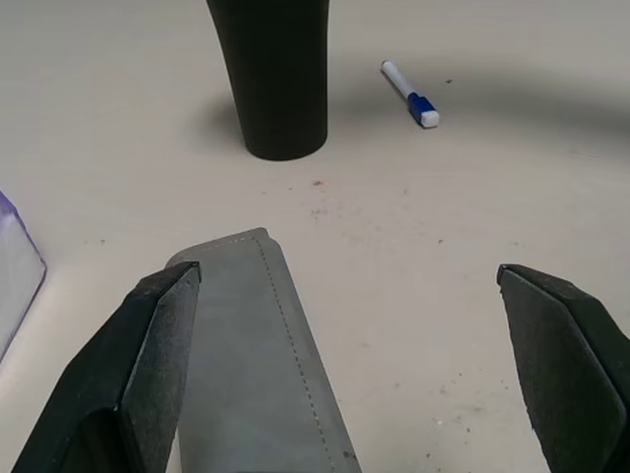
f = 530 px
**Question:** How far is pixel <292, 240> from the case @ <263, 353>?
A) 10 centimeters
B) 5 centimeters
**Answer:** A)

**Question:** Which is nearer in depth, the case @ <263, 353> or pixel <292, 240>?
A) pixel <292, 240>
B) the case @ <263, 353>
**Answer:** B)

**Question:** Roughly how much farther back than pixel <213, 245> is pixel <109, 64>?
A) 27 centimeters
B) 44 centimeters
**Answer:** A)

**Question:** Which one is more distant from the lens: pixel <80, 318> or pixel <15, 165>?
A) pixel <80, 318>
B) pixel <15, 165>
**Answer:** B)

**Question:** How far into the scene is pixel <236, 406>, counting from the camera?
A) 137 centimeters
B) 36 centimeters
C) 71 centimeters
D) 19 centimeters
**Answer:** D)

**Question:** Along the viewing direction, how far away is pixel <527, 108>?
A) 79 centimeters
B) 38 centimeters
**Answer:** B)

